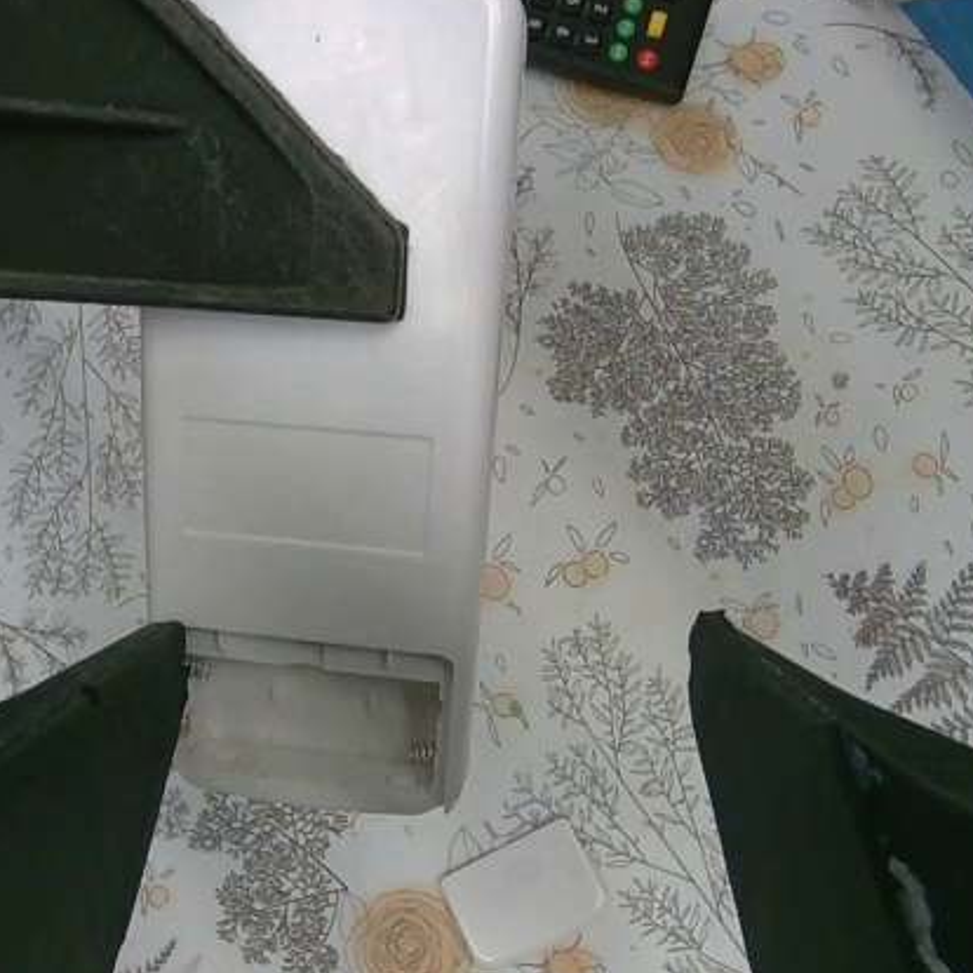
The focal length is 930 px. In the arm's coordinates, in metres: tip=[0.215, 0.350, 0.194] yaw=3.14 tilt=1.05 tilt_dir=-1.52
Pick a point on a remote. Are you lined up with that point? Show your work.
Remote: at (616, 24)
Going straight down, the gripper lands at: (434, 641)
Error right in the image ≈ 0.050 m
Error up in the image ≈ 0.231 m
Image right, in the arm's axes = (cos(yaw), sin(yaw)) = (cos(3.14), sin(3.14)) = (-1.000, 0.002)
Image up, in the arm's axes = (-sin(yaw), cos(yaw)) = (-0.002, -1.000)
Move = error right × image right + error up × image up = 0.050 × (-1.000, 0.002) + 0.231 × (-0.002, -1.000) = (-0.050, -0.231) m
New position = tip + move = (0.215, 0.350) + (-0.050, -0.231) = (0.165, 0.119) m
Distance to move = √((-0.050)² + (-0.231)²) = 0.236 m
Lined up (within 0.02 m)? 0.236 ≥ 0.02, so no
